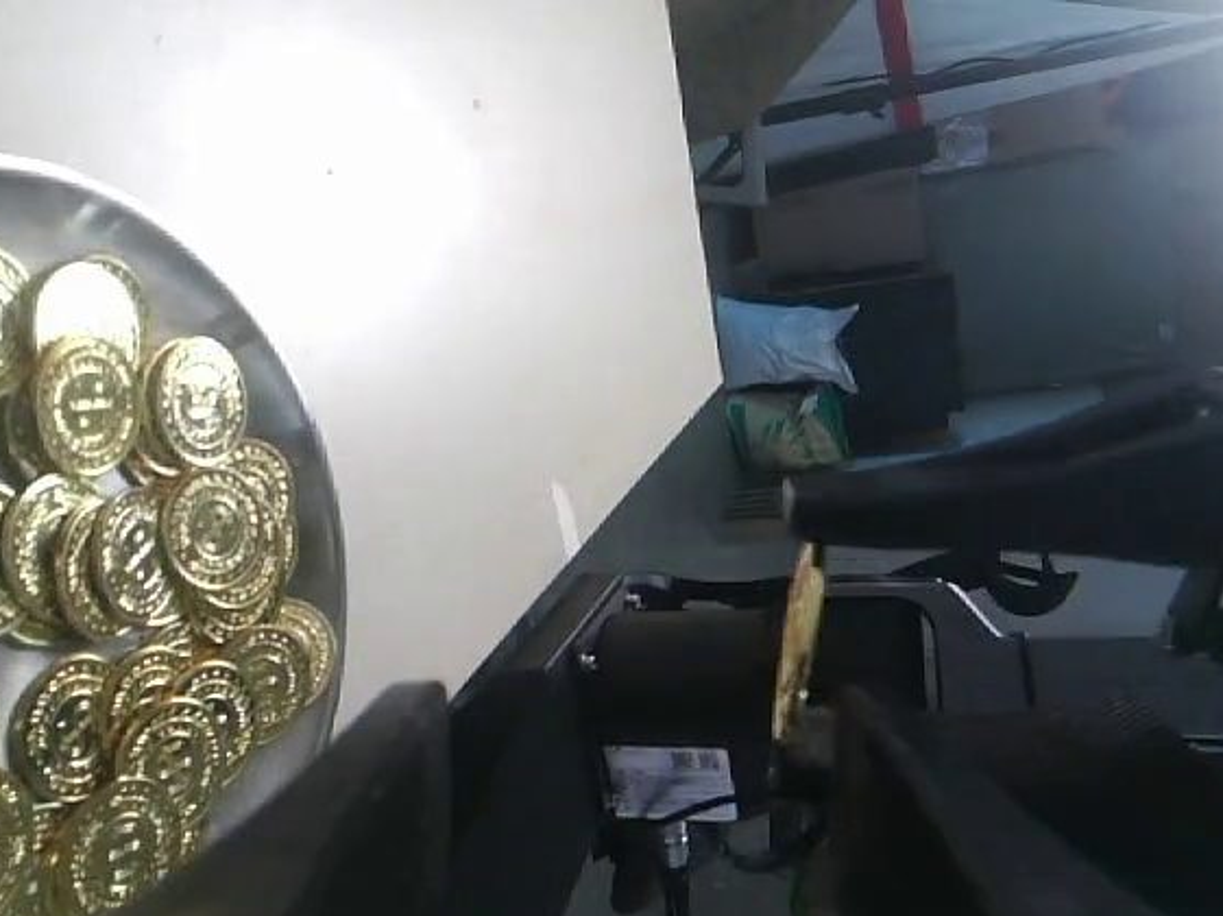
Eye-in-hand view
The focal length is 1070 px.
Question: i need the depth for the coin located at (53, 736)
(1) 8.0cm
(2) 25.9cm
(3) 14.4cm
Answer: 2

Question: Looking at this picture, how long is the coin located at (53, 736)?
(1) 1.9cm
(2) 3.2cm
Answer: 2

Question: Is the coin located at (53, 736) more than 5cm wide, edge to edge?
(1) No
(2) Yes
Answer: 1

